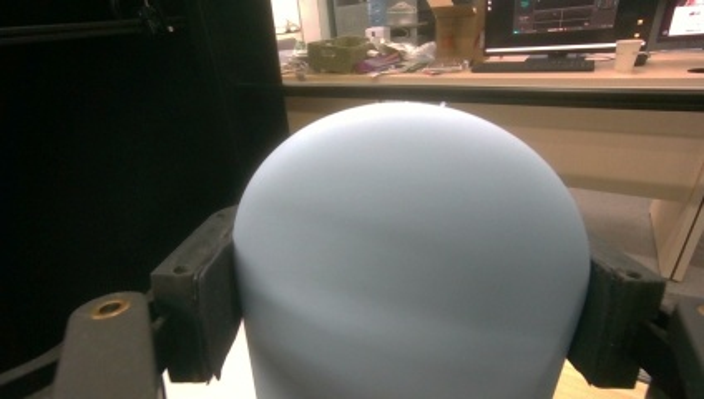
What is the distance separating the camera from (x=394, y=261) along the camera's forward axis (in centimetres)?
6.8

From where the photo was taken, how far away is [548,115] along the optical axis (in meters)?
1.392

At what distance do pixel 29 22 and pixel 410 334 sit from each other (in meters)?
1.305

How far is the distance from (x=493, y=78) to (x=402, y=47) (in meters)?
0.628

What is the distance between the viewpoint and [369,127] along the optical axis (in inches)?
2.85

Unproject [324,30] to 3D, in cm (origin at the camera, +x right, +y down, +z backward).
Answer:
(-27.7, -173.6, -370.8)

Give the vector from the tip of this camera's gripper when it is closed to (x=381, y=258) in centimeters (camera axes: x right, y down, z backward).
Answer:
(-0.3, 0.5, 4.4)

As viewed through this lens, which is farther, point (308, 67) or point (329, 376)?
point (308, 67)

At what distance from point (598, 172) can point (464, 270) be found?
1.635 m

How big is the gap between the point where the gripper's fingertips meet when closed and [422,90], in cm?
101.3

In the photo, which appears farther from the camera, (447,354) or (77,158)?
(77,158)

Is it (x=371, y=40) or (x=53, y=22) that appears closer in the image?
(x=53, y=22)

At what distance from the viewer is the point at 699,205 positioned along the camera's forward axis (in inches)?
48.88

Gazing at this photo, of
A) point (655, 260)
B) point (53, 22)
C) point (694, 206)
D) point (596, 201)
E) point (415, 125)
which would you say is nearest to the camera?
point (415, 125)

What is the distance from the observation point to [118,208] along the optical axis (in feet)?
3.677

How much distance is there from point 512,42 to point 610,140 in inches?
24.85

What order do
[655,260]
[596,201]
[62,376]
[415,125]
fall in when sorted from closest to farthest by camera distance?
[62,376] → [415,125] → [655,260] → [596,201]

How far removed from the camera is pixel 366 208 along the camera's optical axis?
0.069 metres

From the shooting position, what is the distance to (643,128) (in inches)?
49.52

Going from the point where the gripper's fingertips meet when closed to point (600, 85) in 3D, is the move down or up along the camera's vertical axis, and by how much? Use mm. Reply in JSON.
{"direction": "up", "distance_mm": 274}

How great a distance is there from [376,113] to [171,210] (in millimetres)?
1368

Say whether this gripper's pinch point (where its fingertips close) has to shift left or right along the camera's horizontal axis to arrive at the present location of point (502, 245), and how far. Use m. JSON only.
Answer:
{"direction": "right", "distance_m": 0.019}

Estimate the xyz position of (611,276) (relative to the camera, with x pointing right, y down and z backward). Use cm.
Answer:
(5.1, 1.5, -7.0)

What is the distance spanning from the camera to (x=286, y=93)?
1283 millimetres

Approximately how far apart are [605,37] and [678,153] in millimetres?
567

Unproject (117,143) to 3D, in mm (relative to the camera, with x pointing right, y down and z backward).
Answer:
(-722, -171, -1105)

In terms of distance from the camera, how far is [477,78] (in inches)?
53.42
